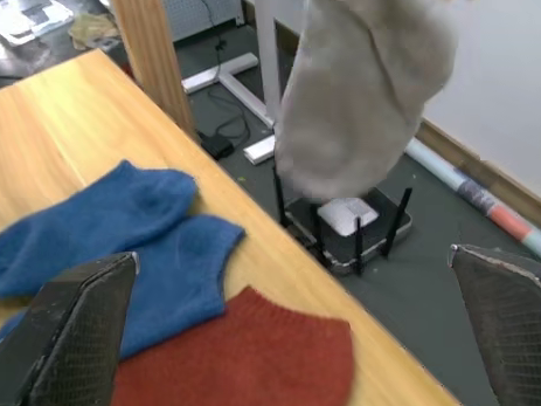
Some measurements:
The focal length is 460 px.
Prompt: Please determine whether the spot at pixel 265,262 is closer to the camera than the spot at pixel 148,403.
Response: no

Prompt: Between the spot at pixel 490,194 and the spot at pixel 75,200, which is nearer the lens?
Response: spot at pixel 75,200

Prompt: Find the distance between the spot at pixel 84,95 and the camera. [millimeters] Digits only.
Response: 482

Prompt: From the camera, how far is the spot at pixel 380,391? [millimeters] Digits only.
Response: 252

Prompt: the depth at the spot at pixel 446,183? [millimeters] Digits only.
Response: 1179

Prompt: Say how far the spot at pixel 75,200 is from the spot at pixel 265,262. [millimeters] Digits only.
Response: 166

